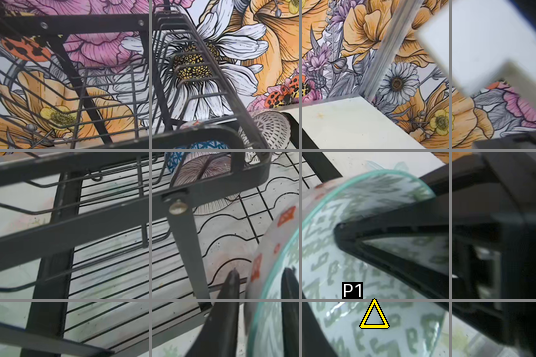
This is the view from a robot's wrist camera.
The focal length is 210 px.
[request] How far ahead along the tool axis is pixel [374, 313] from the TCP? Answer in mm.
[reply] 15 millimeters
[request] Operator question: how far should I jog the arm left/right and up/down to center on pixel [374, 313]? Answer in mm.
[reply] Right 71 millimeters, down 48 millimeters
